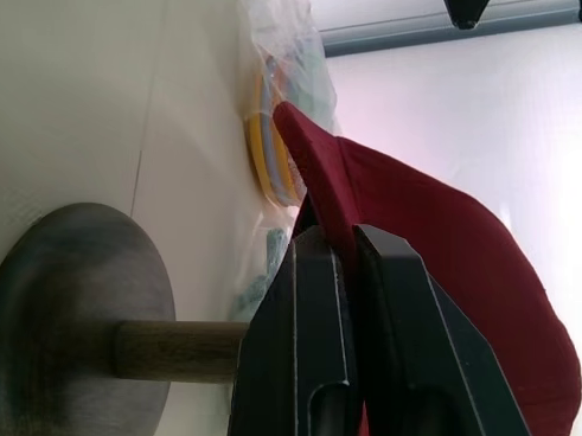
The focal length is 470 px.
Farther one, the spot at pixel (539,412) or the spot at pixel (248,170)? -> The spot at pixel (248,170).
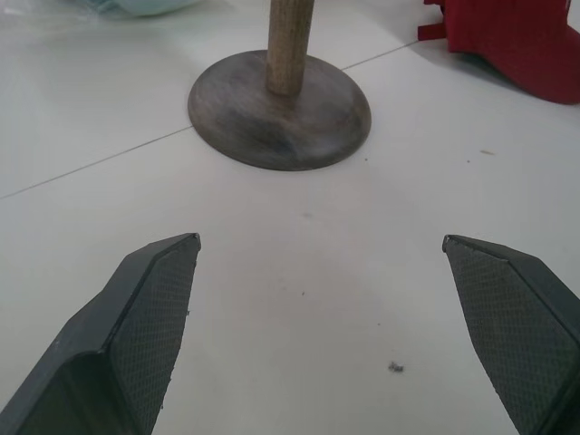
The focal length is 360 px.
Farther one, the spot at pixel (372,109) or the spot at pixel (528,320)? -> The spot at pixel (372,109).
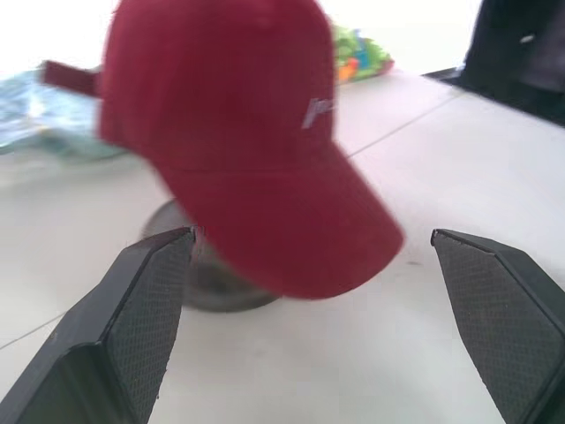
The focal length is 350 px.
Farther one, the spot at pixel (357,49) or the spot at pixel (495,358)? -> The spot at pixel (357,49).
